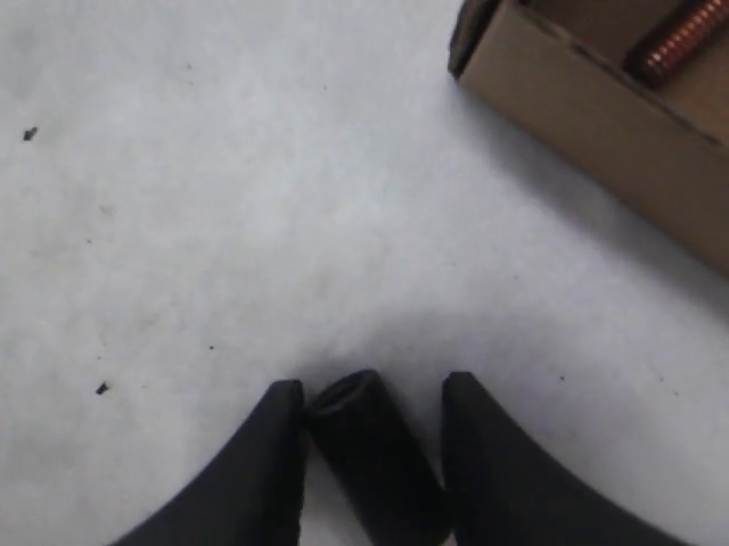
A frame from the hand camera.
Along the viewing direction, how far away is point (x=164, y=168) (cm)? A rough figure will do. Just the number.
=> 12
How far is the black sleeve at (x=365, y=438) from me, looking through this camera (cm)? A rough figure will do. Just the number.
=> 11
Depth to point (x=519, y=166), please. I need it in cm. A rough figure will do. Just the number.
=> 12
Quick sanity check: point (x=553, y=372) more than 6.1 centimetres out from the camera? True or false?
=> True.
